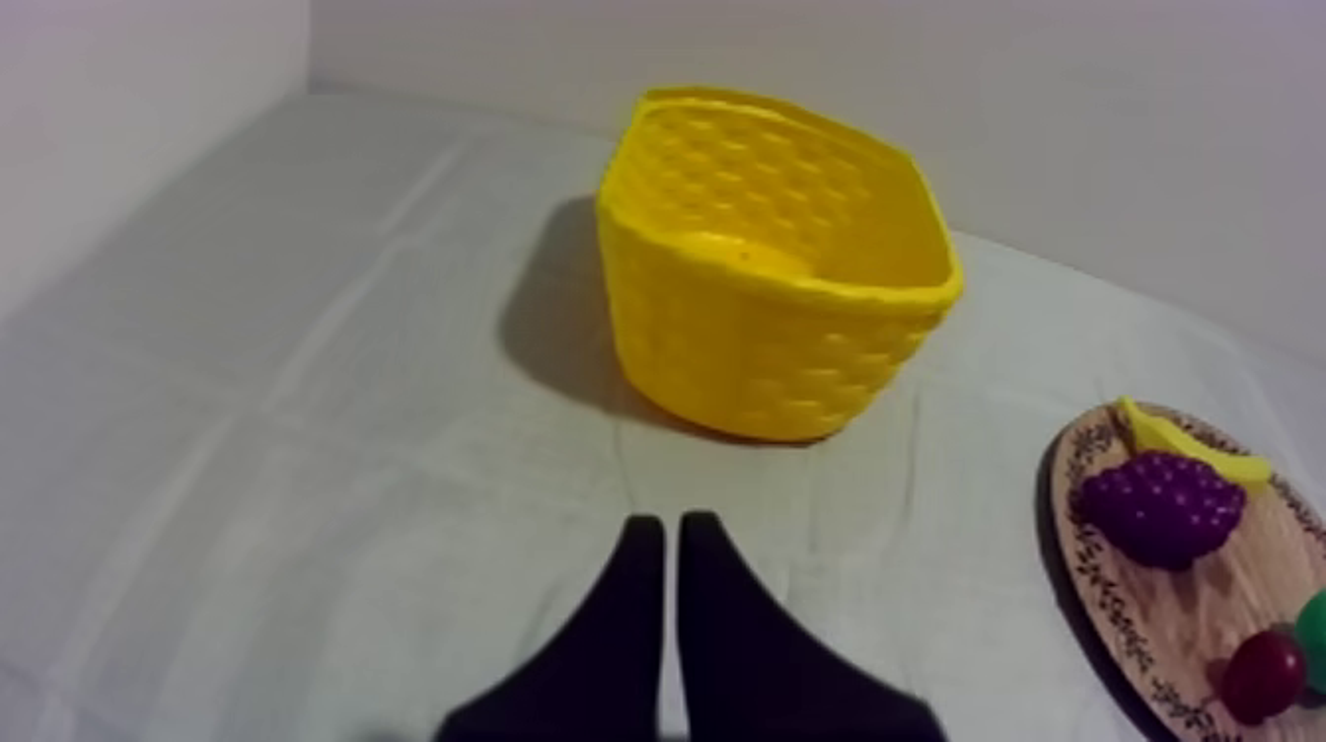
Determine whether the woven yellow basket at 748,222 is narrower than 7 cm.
no
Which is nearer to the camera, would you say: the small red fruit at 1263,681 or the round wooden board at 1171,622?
The small red fruit is nearer the lens.
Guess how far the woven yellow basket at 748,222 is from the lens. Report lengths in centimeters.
Around 56.0 cm.
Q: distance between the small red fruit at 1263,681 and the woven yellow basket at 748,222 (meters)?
Roughly 0.467 m in a straight line.
